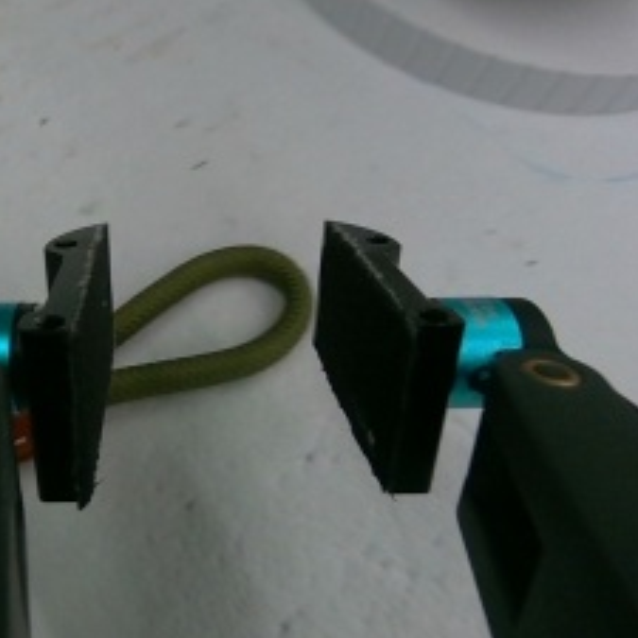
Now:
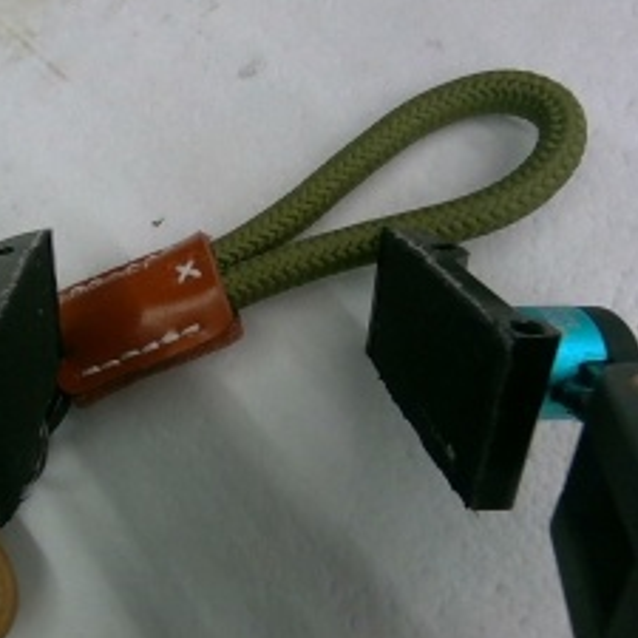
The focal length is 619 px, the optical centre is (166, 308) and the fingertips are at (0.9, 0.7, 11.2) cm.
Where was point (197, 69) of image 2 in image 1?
[47, 199]
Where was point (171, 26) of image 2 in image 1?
[35, 161]
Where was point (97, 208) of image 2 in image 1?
out of view
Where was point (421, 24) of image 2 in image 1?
[224, 204]
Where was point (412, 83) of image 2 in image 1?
[209, 244]
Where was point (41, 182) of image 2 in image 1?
out of view
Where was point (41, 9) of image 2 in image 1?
out of view
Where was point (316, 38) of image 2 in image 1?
[145, 196]
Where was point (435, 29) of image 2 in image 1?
[233, 210]
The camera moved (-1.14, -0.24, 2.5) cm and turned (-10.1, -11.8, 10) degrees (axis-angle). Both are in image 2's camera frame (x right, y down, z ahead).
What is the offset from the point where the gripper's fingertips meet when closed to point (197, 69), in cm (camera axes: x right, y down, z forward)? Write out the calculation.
Same point in image 1: (47, 199)
Lens distortion: small
With the camera's turn undone = (47, 199) rotated by (10.1, 11.8, -10) degrees = (146, 98)
Disparity in x = 146 − 197 = -51 px
Pixels from centre = 146 − 166 = -20 px
Depth = (focal length × move right − pixels from centre × move ahead) / disparity = (619 × (-1.14) − (-20) × 2.5) / (-51) = (-705.66 − (-50)) / (-51) = -655.66 / (-51) = 12.9 cm
Right of the camera = (x − centre x) × depth / focal length = (197 − 166) × 12.9 / 619 = 0.6 cm
Down from the camera = (y − centre y) × depth / focal length = (69 − 308) × 12.9 / 619 = -5.0 cm
Offset = (right, down, depth) − fingertips = (0.6, -5.0, 12.9) − (0.9, 0.7, 11.2) = (-0.3, -5.7, 1.7) cm
Between the fingers? no
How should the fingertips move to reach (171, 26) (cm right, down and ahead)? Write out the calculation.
Same point in image 1: (35, 161)
Lens distortion: small
With the camera's turn undone = (35, 161) rotated by (10.1, 11.8, -10) degrees = (127, 61)
Disparity in x = 127 − 171 = -44 px
Pixels from centre = 127 − 166 = -39 px
Depth = (focal length × move right − pixels from centre × move ahead) / disparity = (619 × (-1.14) − (-39) × 2.5) / (-44) = (-705.66 − (-97.5)) / (-44) = -608.16 / (-44) = 13.8 cm
Right of the camera = (x − centre x) × depth / focal length = (171 − 166) × 13.8 / 619 = 0.1 cm
Down from the camera = (y − centre y) × depth / focal length = (26 − 308) × 13.8 / 619 = -6.3 cm
Offset = (right, down, depth) − fingertips = (0.1, -6.3, 13.8) − (0.9, 0.7, 11.2) = (-0.8, -7.0, 2.6) cm
Between the fingers? no
